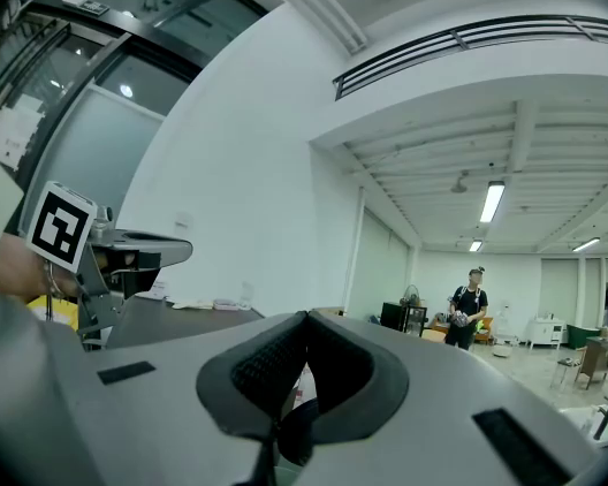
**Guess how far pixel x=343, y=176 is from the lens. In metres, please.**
2.12

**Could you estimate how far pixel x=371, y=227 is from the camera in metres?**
3.04

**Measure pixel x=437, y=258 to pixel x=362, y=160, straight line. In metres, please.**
4.39

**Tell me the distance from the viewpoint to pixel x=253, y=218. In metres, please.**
1.31

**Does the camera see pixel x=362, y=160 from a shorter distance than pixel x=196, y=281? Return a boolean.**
False

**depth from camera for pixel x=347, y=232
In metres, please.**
2.23

